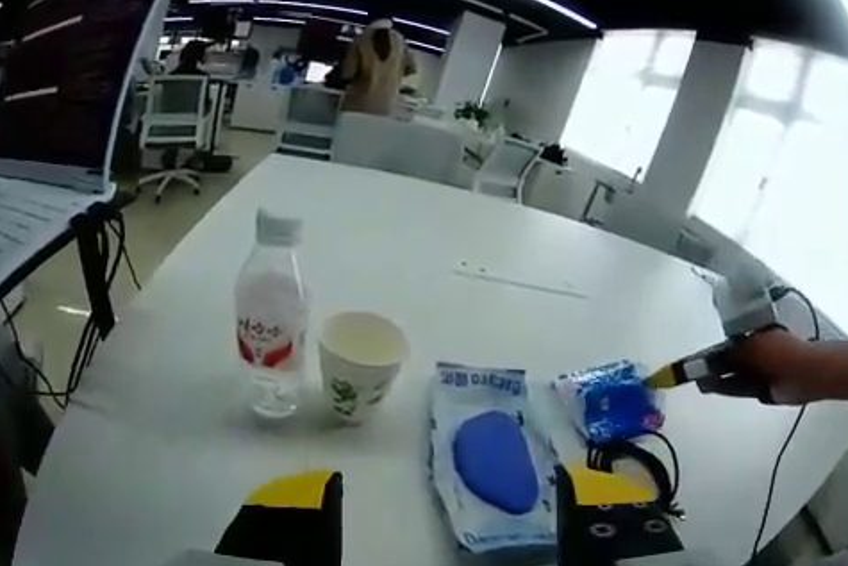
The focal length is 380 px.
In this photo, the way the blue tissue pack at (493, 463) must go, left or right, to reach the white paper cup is left.
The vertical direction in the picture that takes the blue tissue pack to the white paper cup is up.
